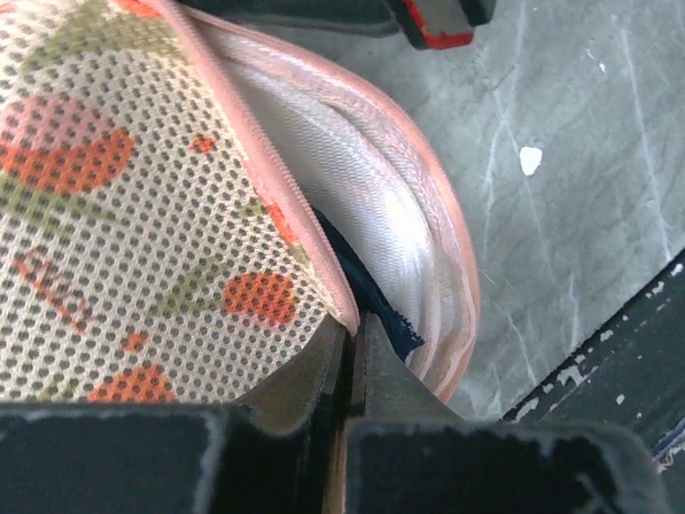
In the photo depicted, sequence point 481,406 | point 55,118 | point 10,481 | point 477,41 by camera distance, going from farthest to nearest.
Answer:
point 481,406, point 477,41, point 55,118, point 10,481

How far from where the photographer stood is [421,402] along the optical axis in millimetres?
80

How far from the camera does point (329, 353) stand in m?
0.106

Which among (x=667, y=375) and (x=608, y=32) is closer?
(x=608, y=32)

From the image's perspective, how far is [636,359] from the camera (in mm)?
196

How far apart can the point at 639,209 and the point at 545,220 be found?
0.133ft

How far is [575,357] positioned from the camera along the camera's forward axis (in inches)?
7.64

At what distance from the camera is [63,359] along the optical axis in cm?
12.2

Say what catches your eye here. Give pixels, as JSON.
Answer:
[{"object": "dark navy bra", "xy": [387, 313]}]

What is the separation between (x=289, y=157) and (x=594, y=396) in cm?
15.6

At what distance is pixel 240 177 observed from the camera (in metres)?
0.129

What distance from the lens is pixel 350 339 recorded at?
4.68 inches

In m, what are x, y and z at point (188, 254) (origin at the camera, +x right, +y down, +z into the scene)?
(-0.039, -0.001, 0.128)

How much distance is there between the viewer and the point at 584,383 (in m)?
0.195

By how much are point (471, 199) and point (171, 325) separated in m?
0.110

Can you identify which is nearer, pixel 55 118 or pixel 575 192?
pixel 55 118

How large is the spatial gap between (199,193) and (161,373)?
0.046 m

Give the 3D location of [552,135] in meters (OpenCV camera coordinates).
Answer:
(0.078, -0.045, 0.178)
